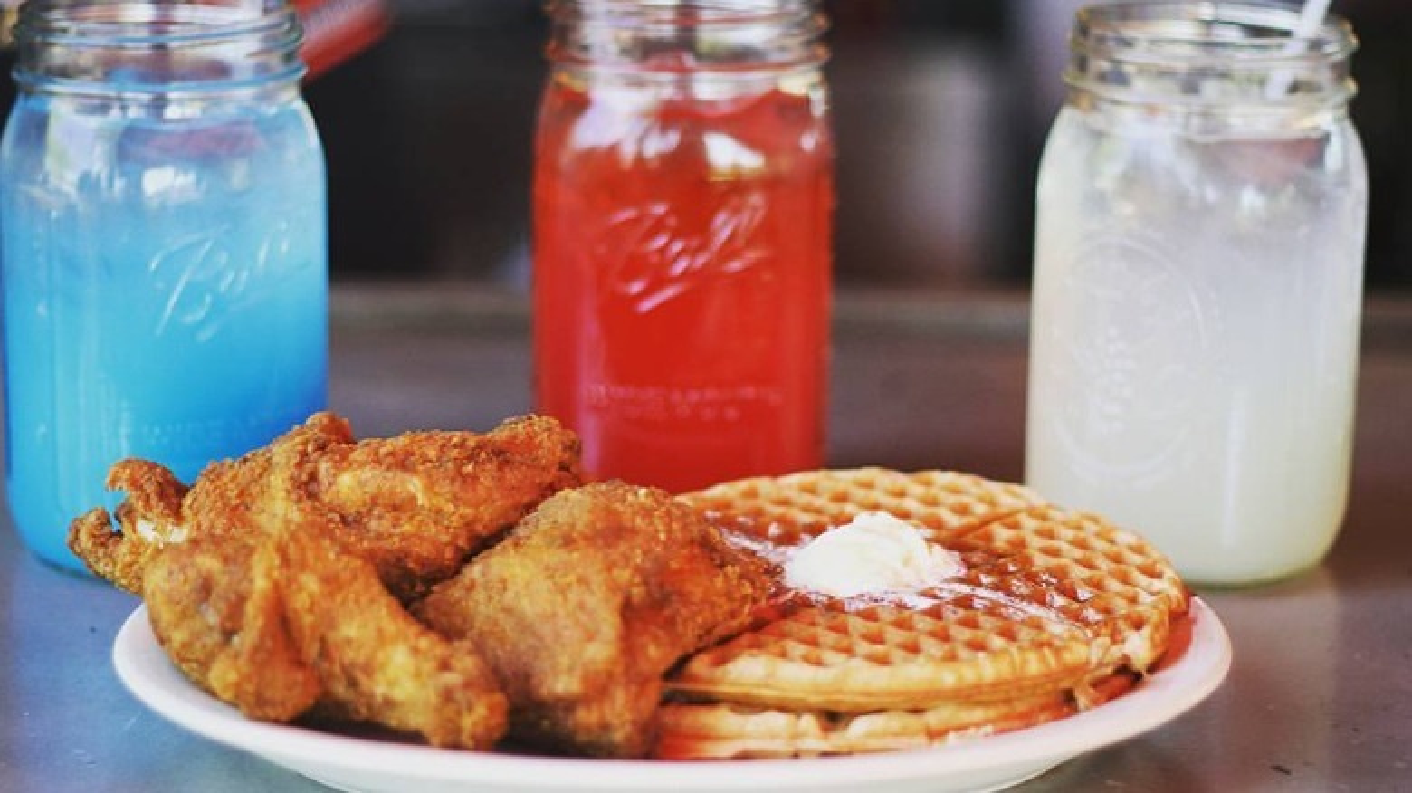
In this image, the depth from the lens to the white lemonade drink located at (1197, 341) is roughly 1.071m.
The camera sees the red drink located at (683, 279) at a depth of 1.113m.
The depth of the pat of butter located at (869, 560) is 0.954m.
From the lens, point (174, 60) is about 1.050m away.
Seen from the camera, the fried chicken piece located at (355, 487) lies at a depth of 0.925m.
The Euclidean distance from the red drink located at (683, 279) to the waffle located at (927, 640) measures 0.234m.
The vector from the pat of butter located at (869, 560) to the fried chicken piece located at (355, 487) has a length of 0.136m.
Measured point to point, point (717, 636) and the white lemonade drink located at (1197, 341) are 0.229m apart.
